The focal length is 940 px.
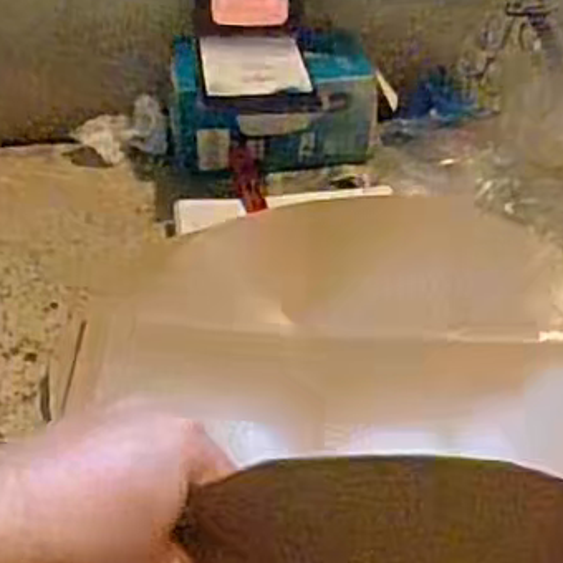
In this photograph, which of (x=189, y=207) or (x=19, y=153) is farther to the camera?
(x=19, y=153)

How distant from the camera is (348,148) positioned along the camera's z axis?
65.0 cm

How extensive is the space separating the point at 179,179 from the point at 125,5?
12.4 centimetres

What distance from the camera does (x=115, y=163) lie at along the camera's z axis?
0.657m

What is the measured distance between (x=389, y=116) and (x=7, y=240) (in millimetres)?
270

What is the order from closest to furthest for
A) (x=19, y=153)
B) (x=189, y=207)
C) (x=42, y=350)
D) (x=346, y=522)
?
1. (x=346, y=522)
2. (x=42, y=350)
3. (x=189, y=207)
4. (x=19, y=153)

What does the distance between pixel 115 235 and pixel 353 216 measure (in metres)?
0.156

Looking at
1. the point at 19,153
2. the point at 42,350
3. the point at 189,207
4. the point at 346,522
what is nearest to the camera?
the point at 346,522

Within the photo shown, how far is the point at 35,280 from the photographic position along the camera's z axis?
560 millimetres

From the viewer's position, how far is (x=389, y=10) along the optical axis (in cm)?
64.7

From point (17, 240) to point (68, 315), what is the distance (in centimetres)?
8.5

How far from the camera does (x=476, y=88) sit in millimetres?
659

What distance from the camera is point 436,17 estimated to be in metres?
0.649

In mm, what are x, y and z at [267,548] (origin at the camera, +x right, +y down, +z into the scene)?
(-6, 114, 395)

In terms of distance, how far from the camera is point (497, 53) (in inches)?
25.72

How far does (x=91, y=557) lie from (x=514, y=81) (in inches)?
18.66

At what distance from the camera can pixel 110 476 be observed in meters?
0.308

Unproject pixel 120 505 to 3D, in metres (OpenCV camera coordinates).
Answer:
(-0.054, 0.074, 0.305)

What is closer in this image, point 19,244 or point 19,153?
point 19,244

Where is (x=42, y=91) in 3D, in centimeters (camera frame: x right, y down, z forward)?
(-17.0, -13.4, 66.4)

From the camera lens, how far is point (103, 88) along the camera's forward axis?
0.663 meters

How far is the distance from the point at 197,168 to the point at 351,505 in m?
0.304
